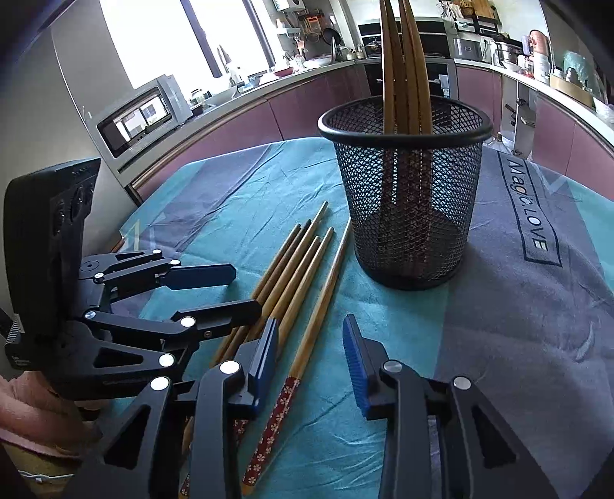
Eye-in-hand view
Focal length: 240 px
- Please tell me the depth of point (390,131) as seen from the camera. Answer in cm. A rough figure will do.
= 12
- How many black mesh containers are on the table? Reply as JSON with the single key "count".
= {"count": 1}
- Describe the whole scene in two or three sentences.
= Several wooden chopsticks lie on a cloth-covered table, and more stand upright in a black mesh holder. Black robotic grippers reach in from the left and from the bottom of the view. Behind the table is a kitchen with purple-pink cabinets, a microwave and cluttered counters.
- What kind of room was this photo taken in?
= It was taken in a kitchen.
